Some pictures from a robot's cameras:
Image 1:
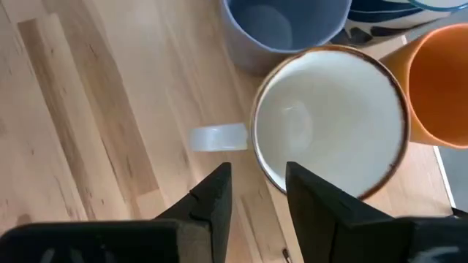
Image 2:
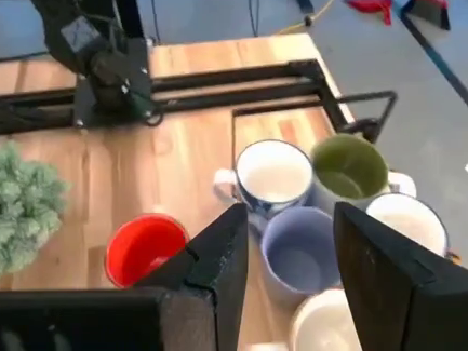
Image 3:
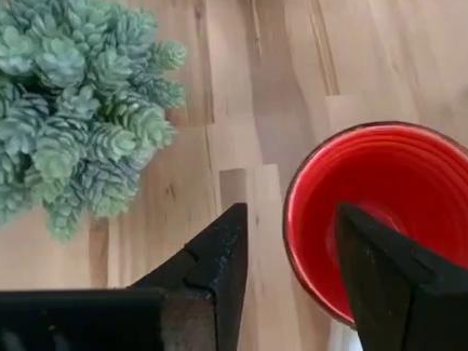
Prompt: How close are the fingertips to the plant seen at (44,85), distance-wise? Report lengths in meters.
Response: 0.138 meters

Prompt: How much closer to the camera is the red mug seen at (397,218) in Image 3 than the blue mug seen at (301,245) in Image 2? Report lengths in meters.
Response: 0.211 meters

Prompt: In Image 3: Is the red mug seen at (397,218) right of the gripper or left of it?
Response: Right

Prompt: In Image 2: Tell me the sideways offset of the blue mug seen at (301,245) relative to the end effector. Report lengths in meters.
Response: Right by 0.034 meters

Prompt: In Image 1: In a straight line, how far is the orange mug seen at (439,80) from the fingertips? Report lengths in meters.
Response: 0.207 meters

